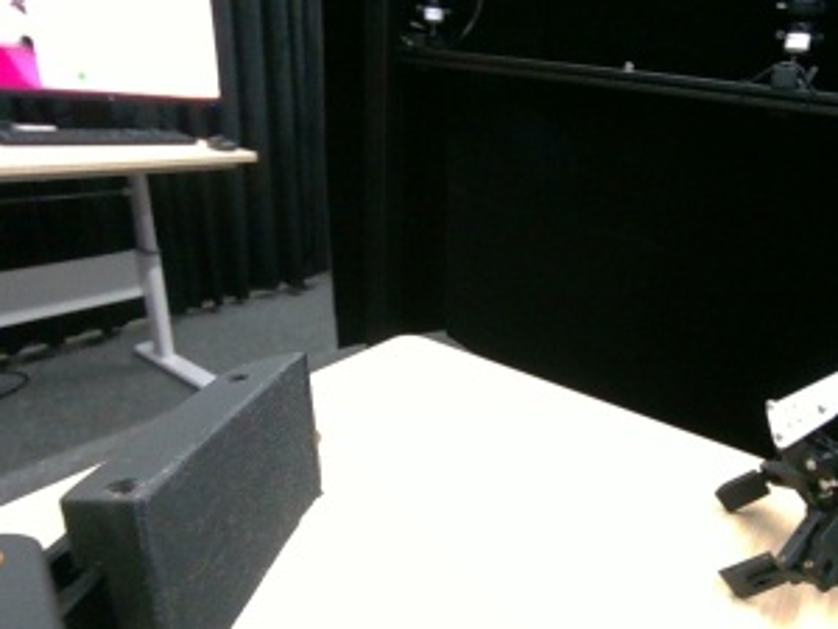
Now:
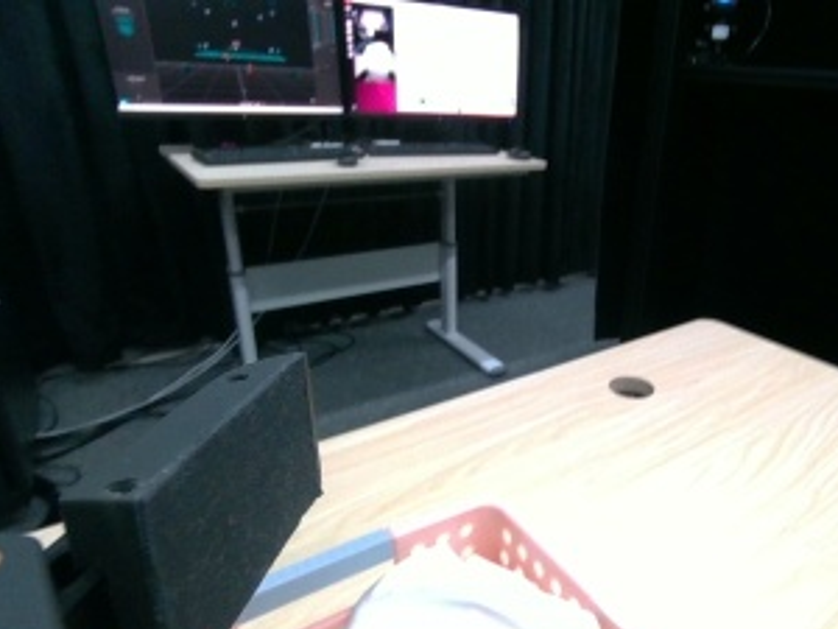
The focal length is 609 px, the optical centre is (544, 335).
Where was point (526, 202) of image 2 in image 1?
[253, 198]
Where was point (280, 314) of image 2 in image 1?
out of view
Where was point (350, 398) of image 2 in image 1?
[17, 458]
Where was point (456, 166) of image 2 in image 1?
[133, 158]
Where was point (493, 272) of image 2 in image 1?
[220, 279]
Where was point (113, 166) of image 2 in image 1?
out of view
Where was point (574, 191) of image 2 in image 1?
[310, 183]
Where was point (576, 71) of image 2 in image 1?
[296, 49]
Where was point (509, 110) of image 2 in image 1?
[211, 91]
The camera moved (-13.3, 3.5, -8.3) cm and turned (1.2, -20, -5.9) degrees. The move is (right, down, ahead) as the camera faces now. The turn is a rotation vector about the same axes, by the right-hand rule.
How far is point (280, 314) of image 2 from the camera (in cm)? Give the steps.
Match in image 1: out of view, so can't triangulate
Estimated depth ≈ 239.7 cm
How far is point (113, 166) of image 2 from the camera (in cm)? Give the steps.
Match in image 1: out of view, so can't triangulate
Estimated depth ≈ 184.5 cm
